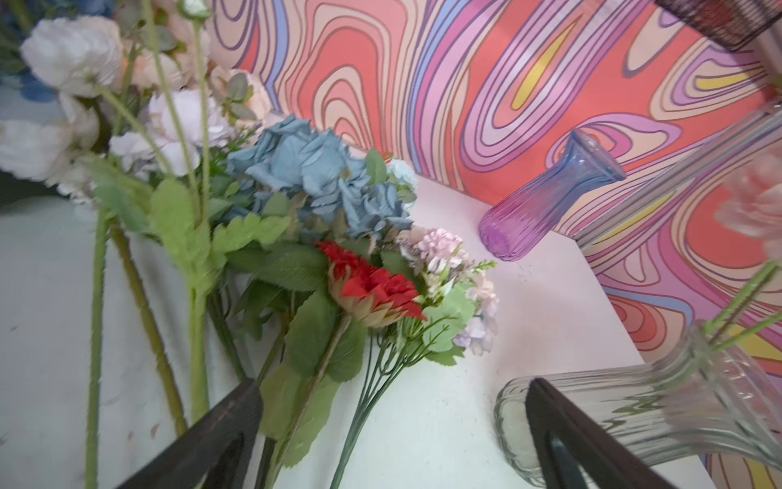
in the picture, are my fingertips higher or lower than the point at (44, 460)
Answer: higher
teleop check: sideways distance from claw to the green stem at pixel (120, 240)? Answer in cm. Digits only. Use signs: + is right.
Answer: -21.5
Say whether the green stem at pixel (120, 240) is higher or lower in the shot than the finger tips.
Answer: higher
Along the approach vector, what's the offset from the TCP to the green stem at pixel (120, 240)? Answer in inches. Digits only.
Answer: 5.3
